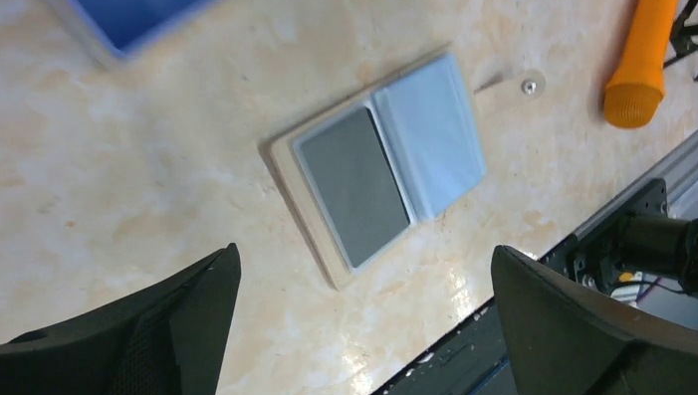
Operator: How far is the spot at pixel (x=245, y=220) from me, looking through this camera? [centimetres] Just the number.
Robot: 23.8
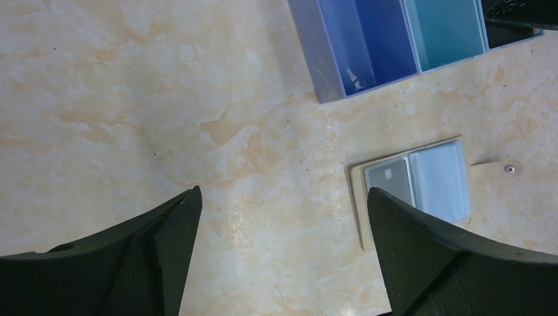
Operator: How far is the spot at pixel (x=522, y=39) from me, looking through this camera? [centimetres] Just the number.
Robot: 27.5
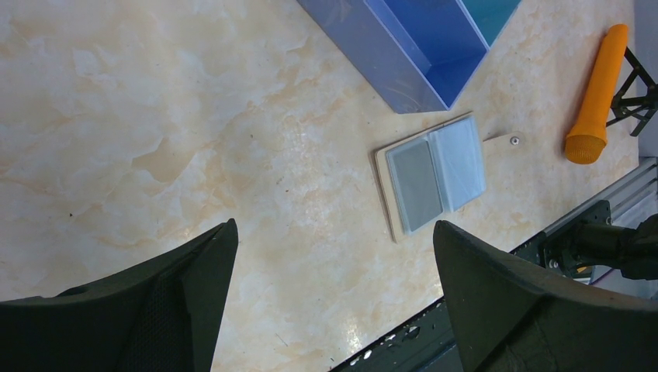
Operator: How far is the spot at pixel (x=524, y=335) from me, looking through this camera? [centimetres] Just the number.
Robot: 7.8
